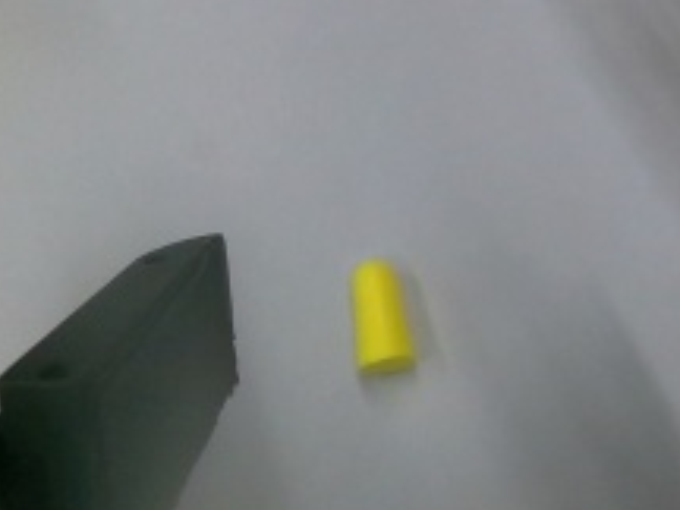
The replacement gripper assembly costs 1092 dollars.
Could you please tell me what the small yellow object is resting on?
It is resting on a plain, pale grey surface.
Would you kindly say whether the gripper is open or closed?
I can't tell for certain, as only one dark finger is in view.
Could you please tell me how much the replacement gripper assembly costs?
1092 dollars
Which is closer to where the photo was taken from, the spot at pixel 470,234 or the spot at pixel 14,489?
spot at pixel 14,489
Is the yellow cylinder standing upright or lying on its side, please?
Lying on its side
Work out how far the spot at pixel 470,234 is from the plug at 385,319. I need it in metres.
0.031
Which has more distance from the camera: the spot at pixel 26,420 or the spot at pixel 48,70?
spot at pixel 48,70
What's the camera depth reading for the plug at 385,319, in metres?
0.148
